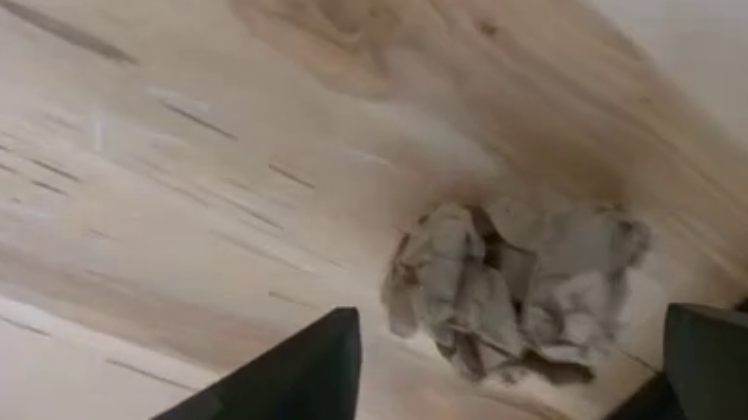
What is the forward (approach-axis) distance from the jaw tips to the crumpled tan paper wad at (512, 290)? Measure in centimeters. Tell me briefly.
Close to 4.2 cm.
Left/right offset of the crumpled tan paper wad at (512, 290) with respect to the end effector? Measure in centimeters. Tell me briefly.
Looks like 0.4 cm to the right.
